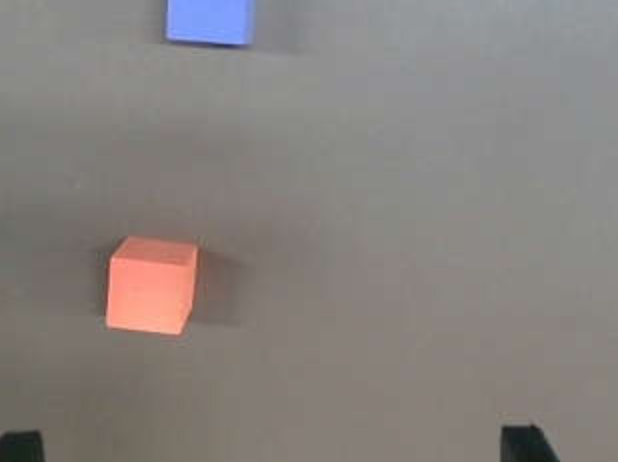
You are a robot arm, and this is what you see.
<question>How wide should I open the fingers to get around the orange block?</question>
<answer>68 mm</answer>
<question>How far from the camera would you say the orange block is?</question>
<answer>630 mm</answer>
